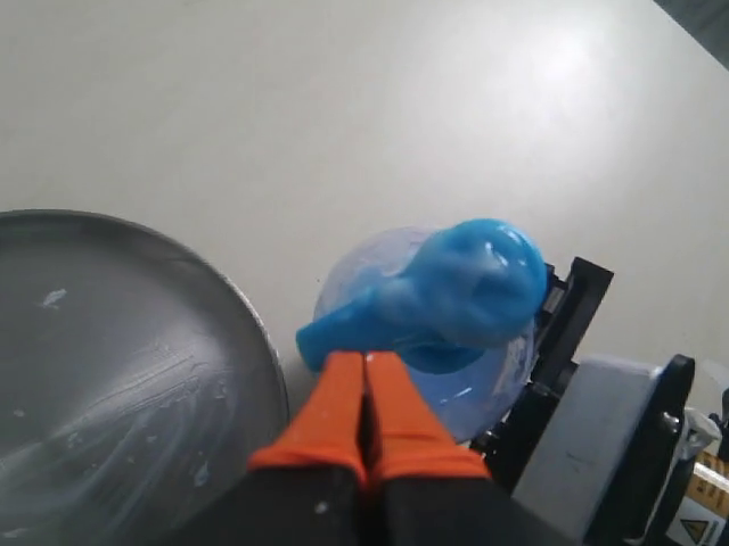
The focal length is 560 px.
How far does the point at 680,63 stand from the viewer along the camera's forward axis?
655 mm

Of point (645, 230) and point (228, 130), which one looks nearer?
point (228, 130)

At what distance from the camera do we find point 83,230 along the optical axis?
34.3 cm

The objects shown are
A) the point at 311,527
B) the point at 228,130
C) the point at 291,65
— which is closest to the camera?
the point at 311,527

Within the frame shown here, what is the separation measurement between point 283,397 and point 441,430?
271mm

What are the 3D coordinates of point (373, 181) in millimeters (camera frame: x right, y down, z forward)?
(8, -52, 442)

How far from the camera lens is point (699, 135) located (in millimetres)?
615

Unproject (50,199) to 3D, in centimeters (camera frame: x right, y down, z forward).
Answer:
(-19.4, -3.0, 35.2)

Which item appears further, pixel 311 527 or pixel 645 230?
pixel 645 230

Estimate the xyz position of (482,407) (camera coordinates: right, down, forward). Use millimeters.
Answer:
(46, 61, 214)

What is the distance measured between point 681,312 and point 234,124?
0.417 m

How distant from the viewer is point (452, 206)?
46.0 centimetres

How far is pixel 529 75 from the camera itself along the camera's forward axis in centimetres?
55.4

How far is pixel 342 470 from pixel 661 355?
1.576 feet

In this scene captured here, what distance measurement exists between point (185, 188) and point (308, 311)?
0.119m

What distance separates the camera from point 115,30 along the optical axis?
41.3 cm

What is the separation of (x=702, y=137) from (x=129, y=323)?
1.973 feet

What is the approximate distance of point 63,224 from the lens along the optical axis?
340mm

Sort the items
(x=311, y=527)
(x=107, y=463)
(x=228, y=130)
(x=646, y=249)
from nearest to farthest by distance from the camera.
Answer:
(x=311, y=527) < (x=107, y=463) < (x=228, y=130) < (x=646, y=249)

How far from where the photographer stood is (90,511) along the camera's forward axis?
29.7cm

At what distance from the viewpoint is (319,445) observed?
0.262 ft

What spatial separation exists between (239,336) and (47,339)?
0.106m

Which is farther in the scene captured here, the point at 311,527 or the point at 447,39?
the point at 447,39
